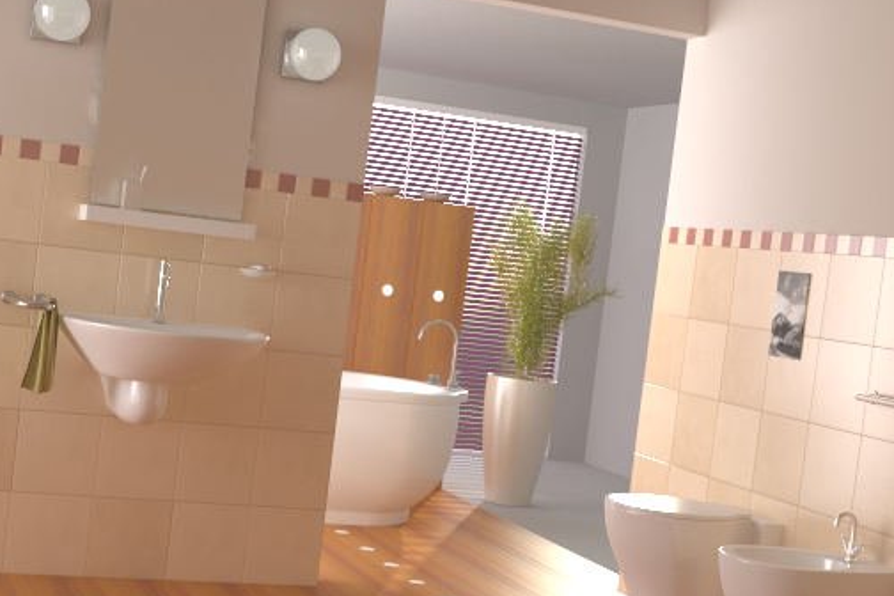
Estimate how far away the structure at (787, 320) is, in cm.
509.2
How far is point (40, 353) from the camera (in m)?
4.85
